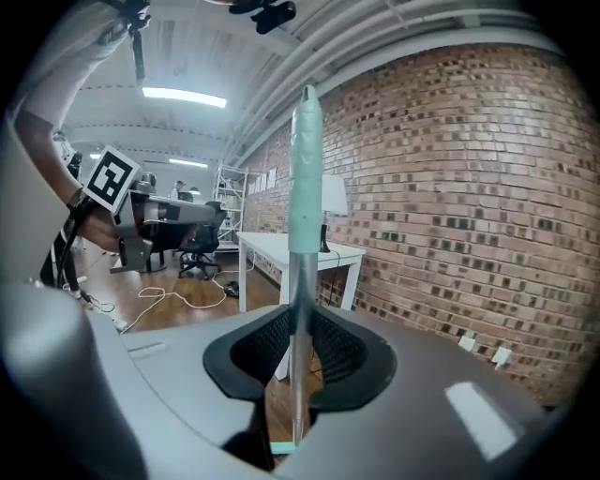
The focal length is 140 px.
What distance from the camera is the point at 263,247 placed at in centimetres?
64.2

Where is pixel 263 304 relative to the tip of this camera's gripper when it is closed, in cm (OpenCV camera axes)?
(-39.1, 65.2, 126.3)

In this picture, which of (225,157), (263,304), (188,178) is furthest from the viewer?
(188,178)

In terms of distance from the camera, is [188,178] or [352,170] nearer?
[352,170]

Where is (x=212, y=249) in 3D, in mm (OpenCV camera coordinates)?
(-1302, 190, 1852)

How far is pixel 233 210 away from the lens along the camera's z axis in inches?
110.23

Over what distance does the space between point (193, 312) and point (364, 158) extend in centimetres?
187.9

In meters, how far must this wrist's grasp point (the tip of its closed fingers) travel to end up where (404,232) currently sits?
0.84

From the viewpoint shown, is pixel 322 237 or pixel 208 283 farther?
pixel 208 283

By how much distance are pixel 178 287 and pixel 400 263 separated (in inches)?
84.35

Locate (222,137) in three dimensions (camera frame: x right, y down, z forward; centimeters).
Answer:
(-207.8, -260.7, 297.3)

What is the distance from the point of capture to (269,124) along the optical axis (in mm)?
2199

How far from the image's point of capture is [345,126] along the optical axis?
3.249ft

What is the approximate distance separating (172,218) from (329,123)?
1.50 m

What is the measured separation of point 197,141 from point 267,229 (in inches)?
146.69

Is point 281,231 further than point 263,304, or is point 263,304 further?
point 281,231

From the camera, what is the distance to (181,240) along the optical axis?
20.0 centimetres

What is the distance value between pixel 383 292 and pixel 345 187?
77.6 centimetres

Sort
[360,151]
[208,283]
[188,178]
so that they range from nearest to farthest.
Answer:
[360,151]
[208,283]
[188,178]

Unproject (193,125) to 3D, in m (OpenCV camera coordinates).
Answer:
(-2.531, -2.609, 2.294)

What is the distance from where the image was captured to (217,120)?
2294mm

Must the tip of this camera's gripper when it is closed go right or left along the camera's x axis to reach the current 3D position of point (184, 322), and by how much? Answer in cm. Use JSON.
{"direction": "left", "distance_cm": 94.2}

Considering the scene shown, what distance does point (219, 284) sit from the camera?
1594 mm

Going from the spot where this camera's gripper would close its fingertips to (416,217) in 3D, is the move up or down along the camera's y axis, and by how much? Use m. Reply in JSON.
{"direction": "up", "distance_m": 0.156}

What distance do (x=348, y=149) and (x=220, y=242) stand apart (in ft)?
11.00

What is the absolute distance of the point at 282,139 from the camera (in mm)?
1781

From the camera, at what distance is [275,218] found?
72.35 inches
